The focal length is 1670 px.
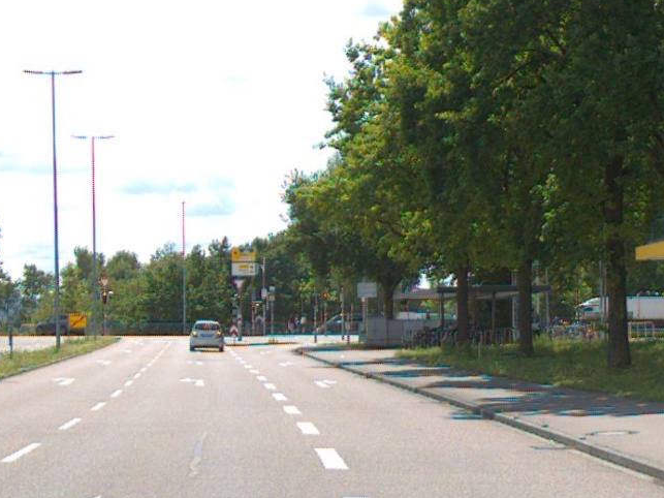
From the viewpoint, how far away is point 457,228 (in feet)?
175

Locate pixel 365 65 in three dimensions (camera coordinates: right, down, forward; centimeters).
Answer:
(135, -708, 6812)

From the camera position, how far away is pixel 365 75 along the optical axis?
6389cm

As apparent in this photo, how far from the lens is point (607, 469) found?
18.7 meters

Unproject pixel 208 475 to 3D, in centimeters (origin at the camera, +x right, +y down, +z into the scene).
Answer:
(-126, 220, 1701)

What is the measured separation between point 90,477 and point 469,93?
1128 inches

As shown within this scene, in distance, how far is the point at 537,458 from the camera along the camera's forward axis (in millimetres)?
20265

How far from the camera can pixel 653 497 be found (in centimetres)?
1545

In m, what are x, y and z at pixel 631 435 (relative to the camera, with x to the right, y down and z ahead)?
(3.99, 2.36, 21.94)

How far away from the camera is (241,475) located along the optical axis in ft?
56.0

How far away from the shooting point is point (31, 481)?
1638 cm

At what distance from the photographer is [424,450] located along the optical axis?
2083cm

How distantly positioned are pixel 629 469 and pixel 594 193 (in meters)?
22.8

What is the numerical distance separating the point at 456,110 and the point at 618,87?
1162 cm

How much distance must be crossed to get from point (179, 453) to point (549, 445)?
17.8 ft

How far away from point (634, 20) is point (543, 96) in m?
5.68

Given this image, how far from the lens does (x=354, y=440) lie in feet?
74.6
